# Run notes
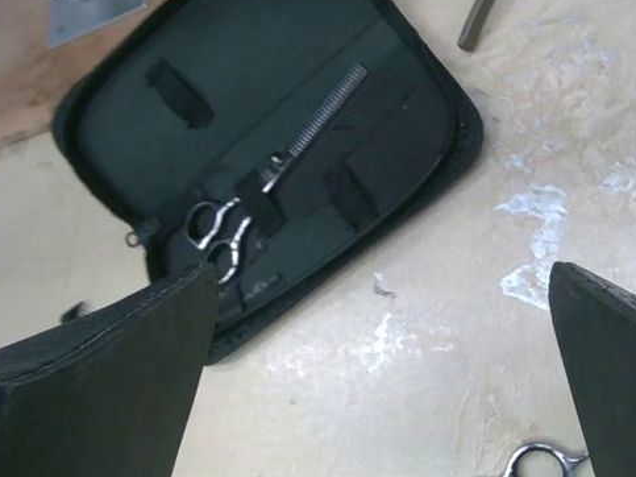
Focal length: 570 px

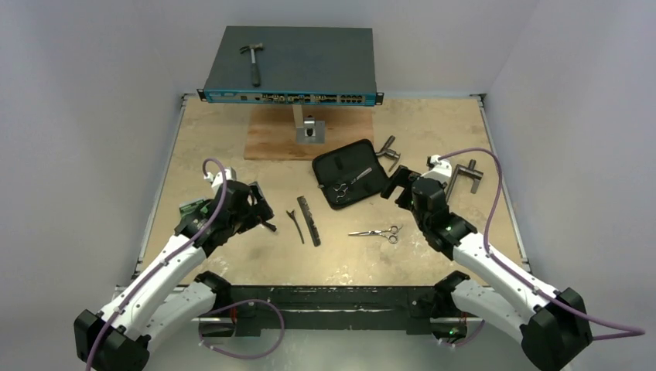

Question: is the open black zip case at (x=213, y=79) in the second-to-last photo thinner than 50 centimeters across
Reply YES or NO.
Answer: YES

